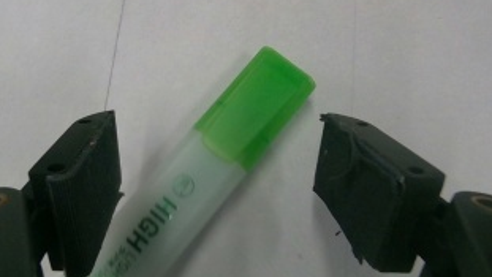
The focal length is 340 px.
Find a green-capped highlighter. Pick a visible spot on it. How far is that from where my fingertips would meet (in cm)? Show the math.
Where the fingertips would meet: at (211, 154), depth ≈ 10.8 cm
Green-capped highlighter: at (165, 214), depth ≈ 10.8 cm
Forward = object depth − fingertip depth = 10.8 − 10.8 = 0.0 cm
Right of the fingertips ≈ -1.4 cm
Down from the fingertips ≈ 1.9 cm
Total distance = √(forward² + right² + down²) = √(0.0² + (-1.4)² + 1.9²) = 2.4 cm
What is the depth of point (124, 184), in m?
0.125
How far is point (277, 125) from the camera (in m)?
0.115
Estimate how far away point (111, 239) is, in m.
0.108
